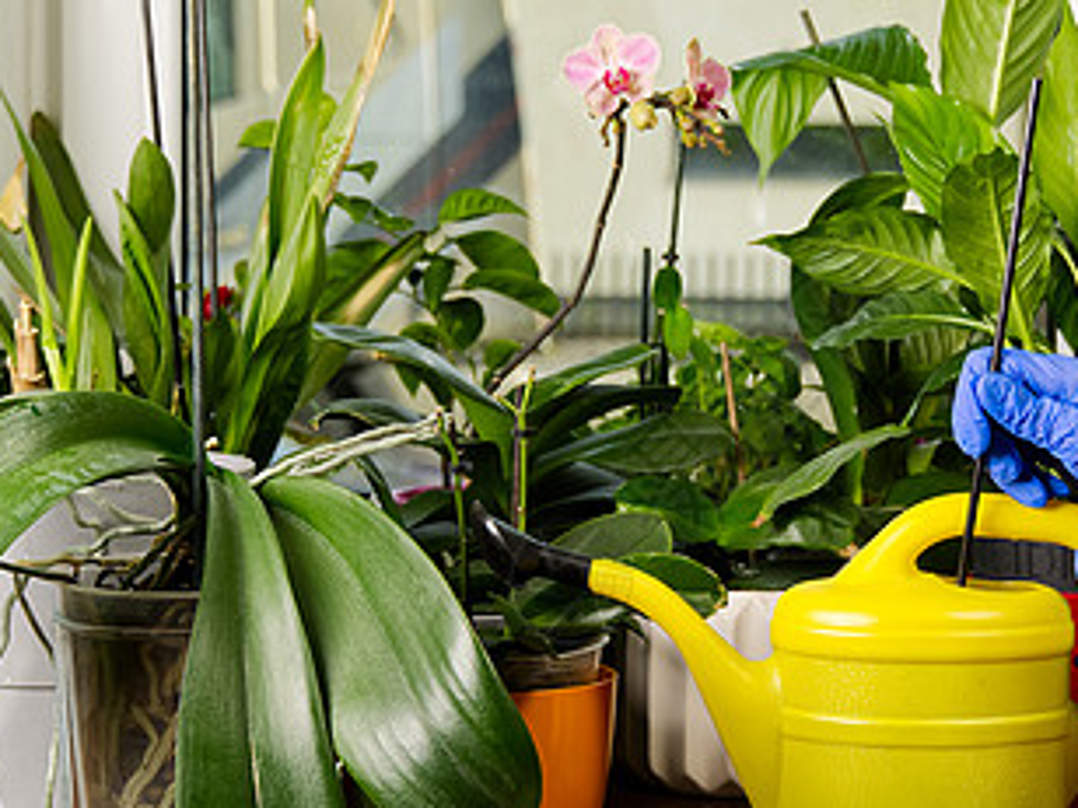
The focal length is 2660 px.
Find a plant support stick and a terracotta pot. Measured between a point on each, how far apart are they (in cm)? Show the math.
Plant support stick: pixel (1002, 313), depth ≈ 149.3 cm
Terracotta pot: pixel (568, 771), depth ≈ 154.0 cm
Offset in the image plane ≈ 36.0 cm
Depth offset = 154.0 - 149.3 = 4.7 cm
Total distance = √(offset in the image plane² + depth offset²) = √(36.0² + 4.7²) = 36.3 cm
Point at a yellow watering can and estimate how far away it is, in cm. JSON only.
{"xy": [894, 711], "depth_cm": 145.2}
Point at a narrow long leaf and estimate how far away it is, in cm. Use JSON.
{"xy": [428, 666], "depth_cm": 131.3}
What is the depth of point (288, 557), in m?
1.386
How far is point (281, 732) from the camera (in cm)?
131.6
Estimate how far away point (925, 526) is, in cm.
148.5
